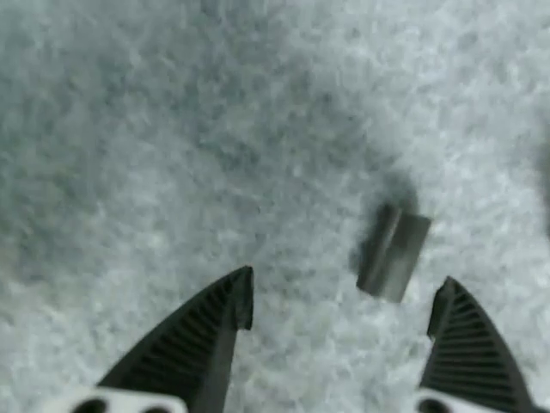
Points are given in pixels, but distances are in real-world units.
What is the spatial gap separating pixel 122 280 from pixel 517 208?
15.6 centimetres

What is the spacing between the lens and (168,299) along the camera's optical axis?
0.157 meters

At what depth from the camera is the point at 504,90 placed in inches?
5.69

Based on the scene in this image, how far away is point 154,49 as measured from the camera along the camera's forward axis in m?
0.152

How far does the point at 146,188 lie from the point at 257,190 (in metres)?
0.044

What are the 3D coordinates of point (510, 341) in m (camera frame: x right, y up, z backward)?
(0.086, -0.051, -0.149)

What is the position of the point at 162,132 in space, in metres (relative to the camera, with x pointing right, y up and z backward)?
(-0.048, 0.029, -0.154)

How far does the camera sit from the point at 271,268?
0.503ft

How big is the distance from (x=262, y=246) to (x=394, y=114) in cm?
7.2

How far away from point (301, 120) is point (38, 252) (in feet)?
0.392

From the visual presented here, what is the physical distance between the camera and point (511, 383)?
77 millimetres

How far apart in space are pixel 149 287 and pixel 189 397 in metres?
0.088

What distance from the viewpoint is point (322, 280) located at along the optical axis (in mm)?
152

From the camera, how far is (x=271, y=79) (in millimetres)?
150

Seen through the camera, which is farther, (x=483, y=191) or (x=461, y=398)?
(x=483, y=191)

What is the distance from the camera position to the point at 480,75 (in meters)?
0.145

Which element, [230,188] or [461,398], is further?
[230,188]

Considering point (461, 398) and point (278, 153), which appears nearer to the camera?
point (461, 398)

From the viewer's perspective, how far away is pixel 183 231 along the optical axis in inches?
6.09

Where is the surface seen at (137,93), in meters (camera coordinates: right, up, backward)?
(-0.058, 0.045, -0.154)

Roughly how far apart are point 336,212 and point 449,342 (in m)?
0.067
